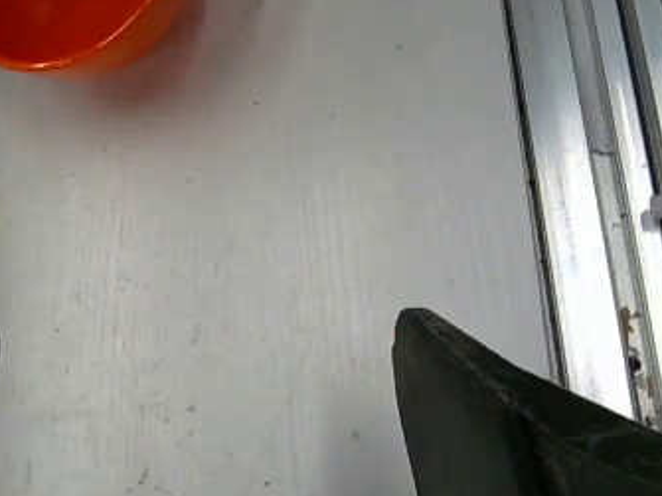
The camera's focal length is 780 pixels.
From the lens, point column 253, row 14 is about 339 mm away.
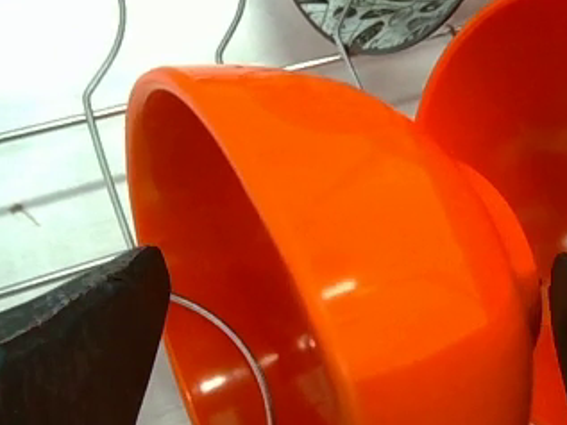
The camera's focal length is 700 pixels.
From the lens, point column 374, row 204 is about 97 mm away.
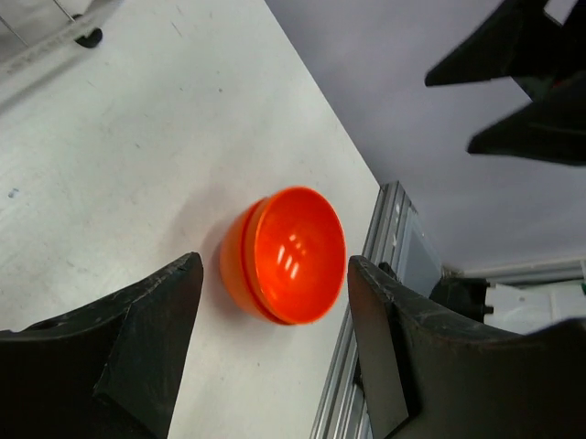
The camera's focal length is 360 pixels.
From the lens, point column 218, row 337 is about 308 mm away.
